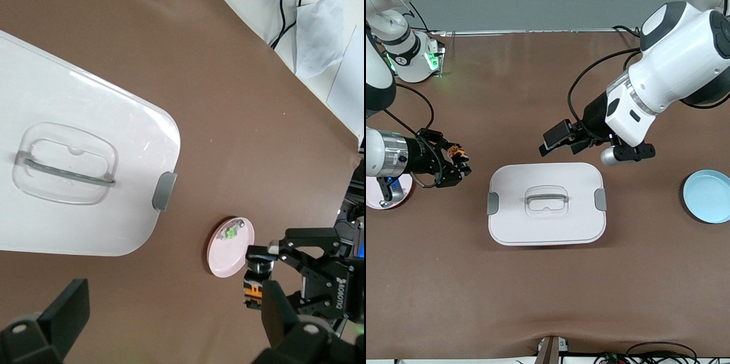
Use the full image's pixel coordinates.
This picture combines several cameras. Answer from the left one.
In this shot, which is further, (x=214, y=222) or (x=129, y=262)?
(x=214, y=222)

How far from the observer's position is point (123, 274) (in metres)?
0.655

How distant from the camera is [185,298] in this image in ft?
2.597

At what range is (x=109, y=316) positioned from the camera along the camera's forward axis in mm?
658

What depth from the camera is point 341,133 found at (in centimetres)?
109.3

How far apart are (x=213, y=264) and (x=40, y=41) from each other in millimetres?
645

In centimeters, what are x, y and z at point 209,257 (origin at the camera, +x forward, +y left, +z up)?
(79.2, -7.5, -20.5)

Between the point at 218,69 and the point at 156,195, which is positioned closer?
the point at 156,195

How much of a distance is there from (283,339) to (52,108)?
13.47 inches

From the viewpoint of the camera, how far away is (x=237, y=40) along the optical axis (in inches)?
26.95

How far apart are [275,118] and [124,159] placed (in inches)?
22.22

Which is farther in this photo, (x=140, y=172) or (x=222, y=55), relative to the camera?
(x=222, y=55)

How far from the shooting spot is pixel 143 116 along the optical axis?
423mm

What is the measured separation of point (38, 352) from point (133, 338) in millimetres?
710

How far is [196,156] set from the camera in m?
0.695

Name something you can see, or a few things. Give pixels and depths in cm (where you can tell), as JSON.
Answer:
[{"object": "small green-and-silver switch", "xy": [233, 231], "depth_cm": 81.6}, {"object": "orange switch", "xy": [253, 287]}, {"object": "pink plate", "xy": [222, 254], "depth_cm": 82.2}]

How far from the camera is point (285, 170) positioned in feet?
3.042

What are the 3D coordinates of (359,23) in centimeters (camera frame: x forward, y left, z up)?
(99.8, -61.7, 55.1)
